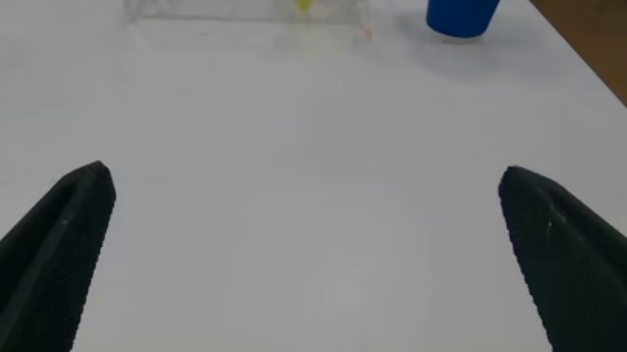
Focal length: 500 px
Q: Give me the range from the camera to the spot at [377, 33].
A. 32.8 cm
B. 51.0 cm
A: B. 51.0 cm
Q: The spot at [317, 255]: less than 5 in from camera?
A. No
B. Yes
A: A. No
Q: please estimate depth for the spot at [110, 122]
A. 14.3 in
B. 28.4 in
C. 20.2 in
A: A. 14.3 in
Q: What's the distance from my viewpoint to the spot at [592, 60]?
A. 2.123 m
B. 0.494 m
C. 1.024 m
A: A. 2.123 m
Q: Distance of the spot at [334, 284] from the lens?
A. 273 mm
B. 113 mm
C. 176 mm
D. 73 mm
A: A. 273 mm
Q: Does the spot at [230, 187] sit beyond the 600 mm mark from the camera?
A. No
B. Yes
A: A. No
